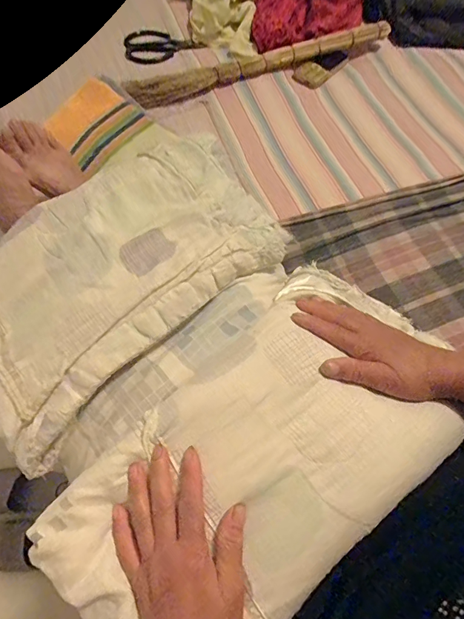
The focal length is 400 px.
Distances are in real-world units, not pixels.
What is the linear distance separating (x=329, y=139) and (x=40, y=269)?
21.35 inches

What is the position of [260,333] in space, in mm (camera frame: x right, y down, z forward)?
(29, 24, 404)

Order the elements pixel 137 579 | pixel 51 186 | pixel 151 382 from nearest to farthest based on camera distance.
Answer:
pixel 137 579 < pixel 151 382 < pixel 51 186

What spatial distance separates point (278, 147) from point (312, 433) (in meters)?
0.54

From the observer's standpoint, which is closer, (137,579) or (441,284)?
(137,579)

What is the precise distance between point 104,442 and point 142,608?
5.70 inches

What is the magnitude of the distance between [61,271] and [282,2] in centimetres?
73.0

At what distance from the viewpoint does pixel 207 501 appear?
1.102 ft

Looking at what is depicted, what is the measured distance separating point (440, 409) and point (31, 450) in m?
0.40

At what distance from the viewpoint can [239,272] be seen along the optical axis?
0.48 m

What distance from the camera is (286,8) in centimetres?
79.9

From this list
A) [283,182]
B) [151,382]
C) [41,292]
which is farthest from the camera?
[283,182]

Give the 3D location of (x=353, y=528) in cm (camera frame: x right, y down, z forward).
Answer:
(9.9, 17.9, 32.3)

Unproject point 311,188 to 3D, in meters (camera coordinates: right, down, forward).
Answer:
(0.135, -0.205, 0.669)

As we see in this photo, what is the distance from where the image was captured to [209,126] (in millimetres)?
729

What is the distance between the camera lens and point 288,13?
801 mm

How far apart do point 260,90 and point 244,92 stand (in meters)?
0.03

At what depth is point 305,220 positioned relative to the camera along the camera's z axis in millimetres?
640

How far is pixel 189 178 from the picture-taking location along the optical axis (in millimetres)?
528

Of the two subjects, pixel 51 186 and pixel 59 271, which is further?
pixel 51 186

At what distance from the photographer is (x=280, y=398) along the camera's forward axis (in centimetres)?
36.0

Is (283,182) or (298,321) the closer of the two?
(298,321)

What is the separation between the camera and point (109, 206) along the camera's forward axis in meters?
0.49
